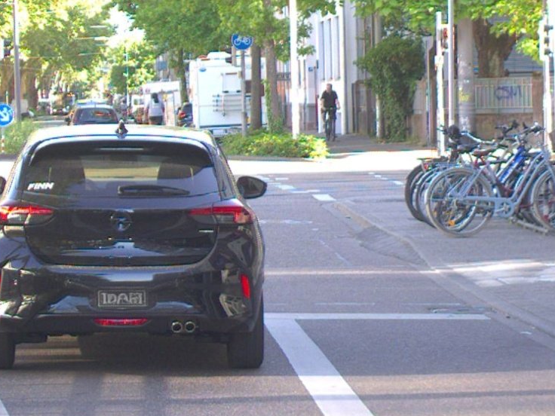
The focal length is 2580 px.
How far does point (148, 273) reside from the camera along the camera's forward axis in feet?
46.9

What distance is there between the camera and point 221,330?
1458 centimetres

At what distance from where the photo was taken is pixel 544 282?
22.4 metres

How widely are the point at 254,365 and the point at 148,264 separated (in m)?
0.98

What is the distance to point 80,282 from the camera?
14399 mm

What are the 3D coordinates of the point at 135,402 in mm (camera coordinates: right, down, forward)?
(-771, 1044, 14010)

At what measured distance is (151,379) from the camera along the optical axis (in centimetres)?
1503

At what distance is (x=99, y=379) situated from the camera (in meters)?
15.2

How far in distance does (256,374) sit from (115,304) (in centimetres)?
109

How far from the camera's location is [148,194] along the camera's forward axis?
14486 mm

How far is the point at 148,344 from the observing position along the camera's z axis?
47.0 ft

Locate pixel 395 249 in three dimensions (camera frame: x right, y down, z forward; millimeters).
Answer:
(1251, 439, 27511)

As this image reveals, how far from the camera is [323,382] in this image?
14.9 metres

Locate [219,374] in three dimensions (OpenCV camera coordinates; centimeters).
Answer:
(-35, 99, 1547)
